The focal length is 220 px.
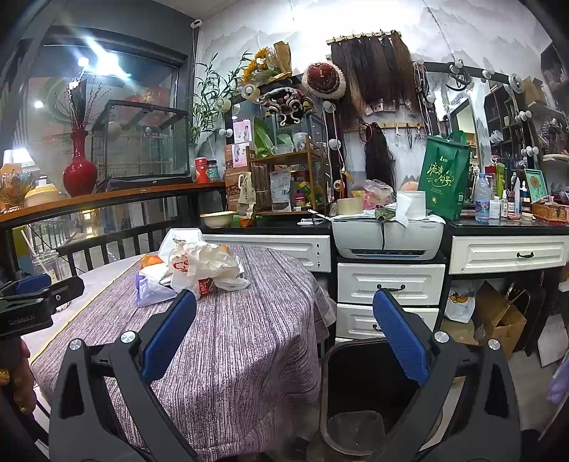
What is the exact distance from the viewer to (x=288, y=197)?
1.10m

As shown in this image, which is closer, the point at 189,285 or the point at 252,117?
the point at 189,285

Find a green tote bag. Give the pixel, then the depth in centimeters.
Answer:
(442, 179), 67.0 centimeters

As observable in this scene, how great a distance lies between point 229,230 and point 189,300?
3.201ft

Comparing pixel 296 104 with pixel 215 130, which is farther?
pixel 215 130

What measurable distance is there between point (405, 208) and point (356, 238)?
207 millimetres

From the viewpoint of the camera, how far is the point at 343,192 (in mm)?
1104

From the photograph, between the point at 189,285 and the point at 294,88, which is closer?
the point at 189,285

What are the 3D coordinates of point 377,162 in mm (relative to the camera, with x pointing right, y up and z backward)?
(460, 343, -1001)

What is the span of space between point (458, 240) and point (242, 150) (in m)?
1.21

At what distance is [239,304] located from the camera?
1.209 ft

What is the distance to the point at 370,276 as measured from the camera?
2.563ft

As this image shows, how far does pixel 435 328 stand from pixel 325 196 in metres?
0.85

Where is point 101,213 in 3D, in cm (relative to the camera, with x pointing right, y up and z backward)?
(-131.0, 11.7, -114.6)

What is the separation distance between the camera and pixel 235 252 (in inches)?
28.97

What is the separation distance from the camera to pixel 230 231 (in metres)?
1.04

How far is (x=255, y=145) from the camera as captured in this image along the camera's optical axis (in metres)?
1.12

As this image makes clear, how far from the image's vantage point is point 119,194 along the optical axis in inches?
30.51
